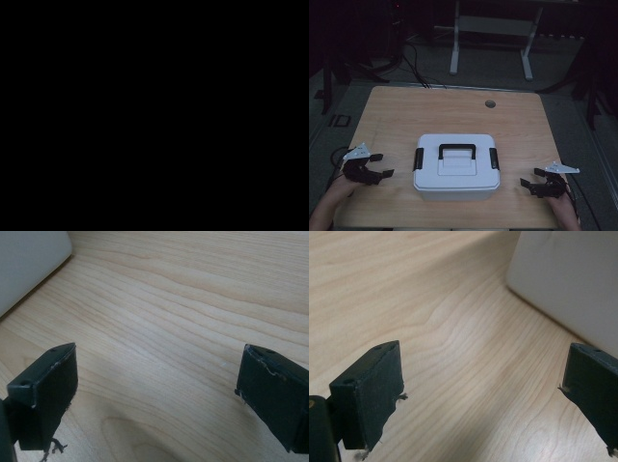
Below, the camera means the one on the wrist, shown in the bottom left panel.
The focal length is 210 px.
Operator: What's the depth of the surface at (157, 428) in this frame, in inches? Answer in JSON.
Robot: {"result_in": 4.2}
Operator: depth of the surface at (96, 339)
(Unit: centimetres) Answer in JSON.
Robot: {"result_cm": 14.2}
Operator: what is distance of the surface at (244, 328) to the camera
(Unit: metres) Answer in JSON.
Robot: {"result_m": 0.133}
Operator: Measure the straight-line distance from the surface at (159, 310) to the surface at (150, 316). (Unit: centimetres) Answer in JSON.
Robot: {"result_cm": 0.9}
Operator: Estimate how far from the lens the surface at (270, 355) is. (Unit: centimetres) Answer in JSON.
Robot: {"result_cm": 8.1}
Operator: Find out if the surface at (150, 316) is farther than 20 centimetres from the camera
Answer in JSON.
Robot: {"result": false}
